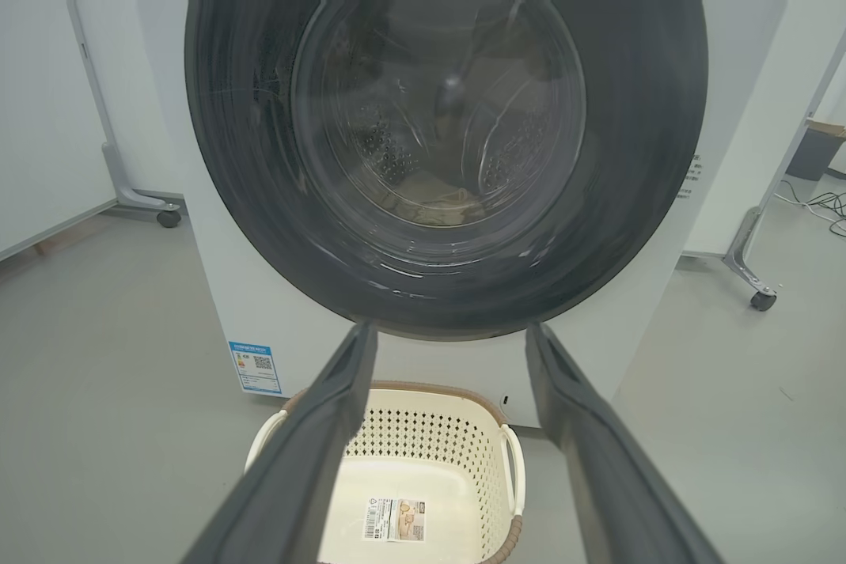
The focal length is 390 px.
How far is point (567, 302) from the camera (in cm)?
43.5
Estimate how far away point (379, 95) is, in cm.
40.9
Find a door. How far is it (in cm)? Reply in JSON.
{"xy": [632, 158], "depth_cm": 35.7}
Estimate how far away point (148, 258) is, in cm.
102.5
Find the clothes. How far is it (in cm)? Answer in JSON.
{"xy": [434, 208], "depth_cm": 47.0}
